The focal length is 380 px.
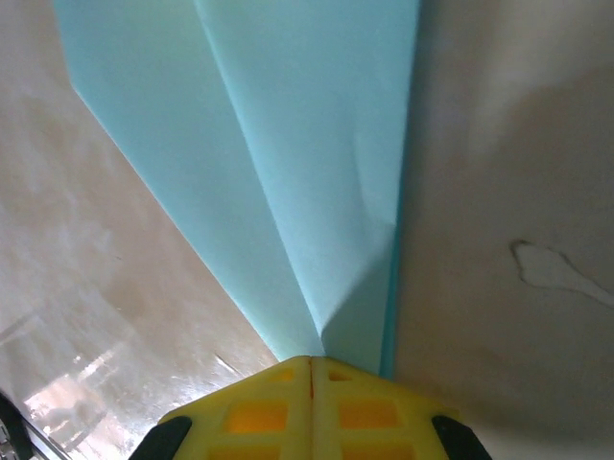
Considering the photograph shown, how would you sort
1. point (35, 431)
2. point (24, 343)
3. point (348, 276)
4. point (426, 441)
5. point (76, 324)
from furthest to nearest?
point (35, 431), point (24, 343), point (76, 324), point (348, 276), point (426, 441)

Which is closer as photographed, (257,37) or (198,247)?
(257,37)

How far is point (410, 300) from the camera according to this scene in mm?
74

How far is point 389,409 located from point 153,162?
0.084 metres

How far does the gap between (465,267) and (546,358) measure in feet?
0.066

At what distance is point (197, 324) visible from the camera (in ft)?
0.383

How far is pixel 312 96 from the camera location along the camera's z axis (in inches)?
2.78

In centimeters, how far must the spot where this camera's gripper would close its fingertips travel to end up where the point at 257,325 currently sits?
1.9

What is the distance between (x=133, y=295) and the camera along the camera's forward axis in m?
0.133

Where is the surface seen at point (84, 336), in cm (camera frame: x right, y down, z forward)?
(-10.1, 4.7, 17.0)

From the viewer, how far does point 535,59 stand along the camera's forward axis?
5.1cm

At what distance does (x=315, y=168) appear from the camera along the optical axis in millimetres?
75

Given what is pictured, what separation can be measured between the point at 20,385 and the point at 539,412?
1.060 ft

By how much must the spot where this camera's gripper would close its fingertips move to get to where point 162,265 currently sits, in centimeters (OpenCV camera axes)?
(-4.5, -2.5, 2.3)

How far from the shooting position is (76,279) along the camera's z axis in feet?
0.508

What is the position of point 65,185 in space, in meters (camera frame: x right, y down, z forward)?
(-0.086, -0.017, 0.134)

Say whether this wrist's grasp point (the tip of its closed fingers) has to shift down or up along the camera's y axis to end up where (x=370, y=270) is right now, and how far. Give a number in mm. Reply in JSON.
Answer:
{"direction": "up", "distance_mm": 28}

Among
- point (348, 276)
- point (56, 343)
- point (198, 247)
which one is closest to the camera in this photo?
point (348, 276)

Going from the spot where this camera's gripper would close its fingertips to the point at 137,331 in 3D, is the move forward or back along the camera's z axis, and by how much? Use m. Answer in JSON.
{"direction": "forward", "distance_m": 0.047}

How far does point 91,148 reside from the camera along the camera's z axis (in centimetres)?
11.7

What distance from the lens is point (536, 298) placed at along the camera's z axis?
6.1 centimetres

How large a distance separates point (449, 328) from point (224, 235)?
0.187 ft

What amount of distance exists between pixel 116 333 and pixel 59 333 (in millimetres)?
59

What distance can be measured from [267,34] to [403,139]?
0.033m

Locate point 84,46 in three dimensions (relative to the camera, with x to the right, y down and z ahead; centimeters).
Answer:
(-6.1, -5.1, 10.2)

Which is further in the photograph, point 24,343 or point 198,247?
point 24,343

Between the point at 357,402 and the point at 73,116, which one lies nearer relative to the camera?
the point at 357,402
